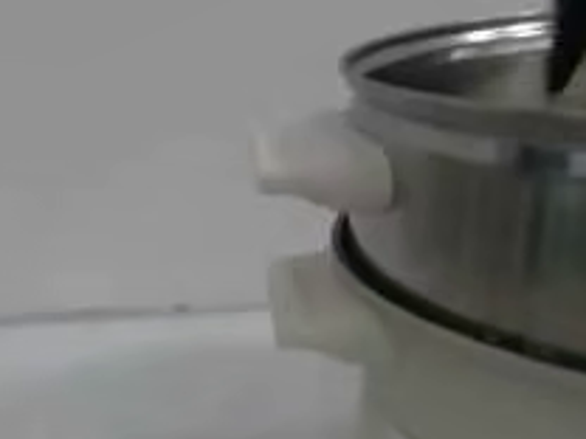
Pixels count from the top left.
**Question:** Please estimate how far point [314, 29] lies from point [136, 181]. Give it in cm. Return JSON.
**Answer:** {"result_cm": 16.0}

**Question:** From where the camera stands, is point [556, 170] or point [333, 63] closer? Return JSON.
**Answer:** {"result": "point [556, 170]"}

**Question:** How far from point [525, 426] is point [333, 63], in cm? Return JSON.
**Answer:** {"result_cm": 39.9}

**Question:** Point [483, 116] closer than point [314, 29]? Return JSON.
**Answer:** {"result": true}

